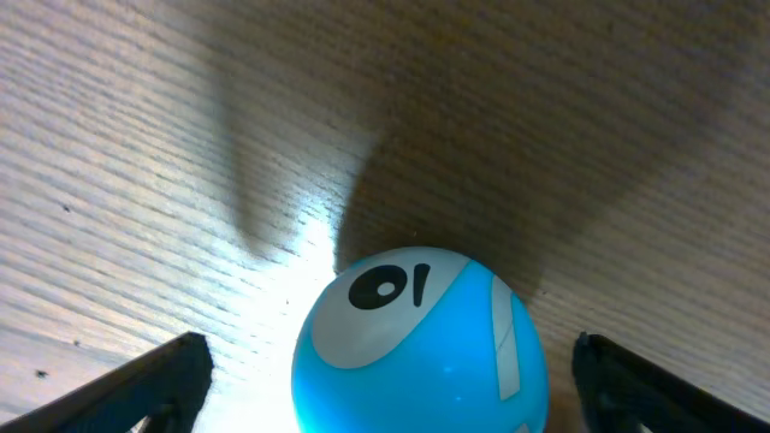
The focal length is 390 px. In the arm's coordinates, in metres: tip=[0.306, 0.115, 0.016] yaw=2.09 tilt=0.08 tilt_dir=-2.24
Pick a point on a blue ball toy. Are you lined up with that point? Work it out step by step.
Blue ball toy: pixel (421, 356)
Spot straight below the gripper: (388, 290)
Gap right in the image ~ 0.007 m
Gap up in the image ~ 0.017 m (measured in the arm's xy plane; from this camera angle, the point appears below the landing spot)
Image right, in the arm's axes = (cos(yaw), sin(yaw)) = (cos(2.09), sin(2.09)) = (-0.496, 0.868)
Image up, in the arm's axes = (-sin(yaw), cos(yaw)) = (-0.868, -0.496)
Move = gap right * image right + gap up * image up = 0.007 * (-0.496, 0.868) + 0.017 * (-0.868, -0.496) = (-0.018, -0.002) m
New position = tip + move = (0.306, 0.115) + (-0.018, -0.002) = (0.288, 0.113) m
Distance to move = sqrt((-0.018)**2 + (-0.002)**2) = 0.018 m
Lined up (within 0.02 m)? 0.018 < 0.02, so yes
